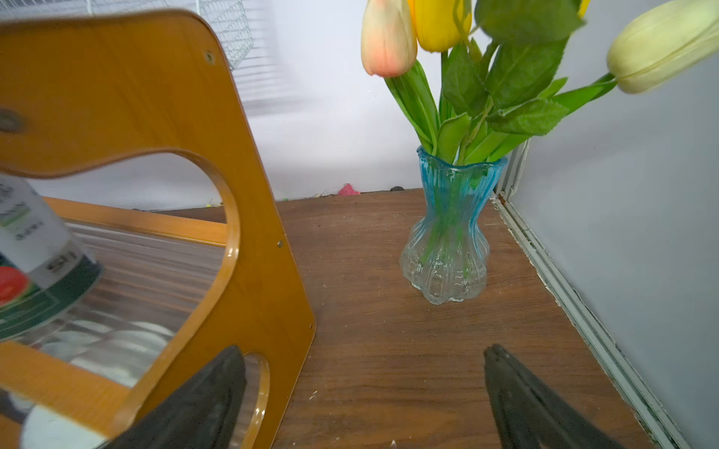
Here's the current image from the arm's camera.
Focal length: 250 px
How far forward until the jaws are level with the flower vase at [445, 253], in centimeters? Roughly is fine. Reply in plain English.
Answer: The remaining forward travel before the fingers are even with the flower vase at [445, 253] is 19 centimeters.
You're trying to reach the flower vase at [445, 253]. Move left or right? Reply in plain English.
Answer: To reach the flower vase at [445, 253], the hand has to go right.
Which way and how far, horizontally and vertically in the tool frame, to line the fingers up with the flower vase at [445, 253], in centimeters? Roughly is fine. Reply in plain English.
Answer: The in-plane displacement from the gripper axis to the flower vase at [445, 253] amounts to 10 centimeters to the right and 8 centimeters down.
